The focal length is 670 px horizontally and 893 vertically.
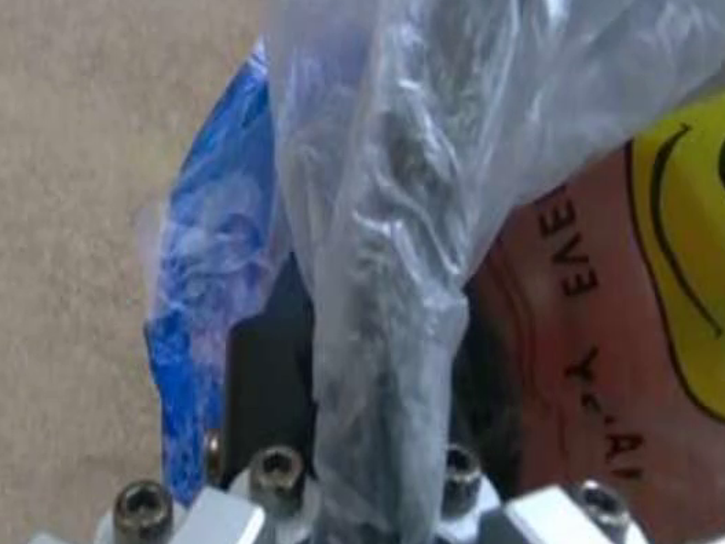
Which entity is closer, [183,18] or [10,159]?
[10,159]

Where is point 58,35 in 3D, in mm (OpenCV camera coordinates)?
(-277, -164, 589)

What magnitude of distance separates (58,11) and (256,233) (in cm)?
54.9

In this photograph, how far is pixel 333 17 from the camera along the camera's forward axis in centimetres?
12.4

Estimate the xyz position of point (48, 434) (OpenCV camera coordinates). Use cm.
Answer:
(-19.9, 7.8, 40.5)

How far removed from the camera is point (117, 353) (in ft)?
1.509

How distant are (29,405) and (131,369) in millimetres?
73

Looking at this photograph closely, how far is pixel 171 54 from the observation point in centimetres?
65.2

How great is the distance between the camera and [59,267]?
47.0cm

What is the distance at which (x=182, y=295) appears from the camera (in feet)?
0.538

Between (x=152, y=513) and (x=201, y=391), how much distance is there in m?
0.063

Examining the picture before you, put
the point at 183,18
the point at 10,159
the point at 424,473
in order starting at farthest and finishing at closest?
the point at 183,18, the point at 10,159, the point at 424,473

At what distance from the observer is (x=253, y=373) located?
122mm

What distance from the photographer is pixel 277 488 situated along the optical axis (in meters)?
0.101

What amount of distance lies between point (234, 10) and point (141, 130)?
0.692ft

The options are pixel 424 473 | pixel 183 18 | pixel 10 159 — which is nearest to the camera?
pixel 424 473

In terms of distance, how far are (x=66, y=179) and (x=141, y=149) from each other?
0.245 ft

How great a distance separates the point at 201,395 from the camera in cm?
15.6

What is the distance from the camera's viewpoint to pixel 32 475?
0.387 meters

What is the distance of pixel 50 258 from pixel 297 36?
1.326 feet

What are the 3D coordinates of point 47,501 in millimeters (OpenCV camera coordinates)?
(-191, 105, 384)
